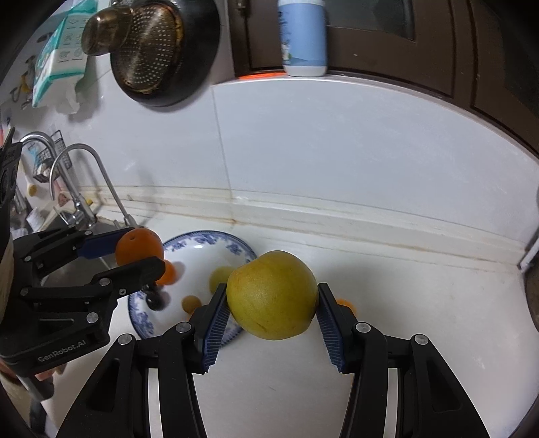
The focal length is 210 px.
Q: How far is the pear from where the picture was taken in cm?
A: 9.3 centimeters
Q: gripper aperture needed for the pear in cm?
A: 4.7 centimeters
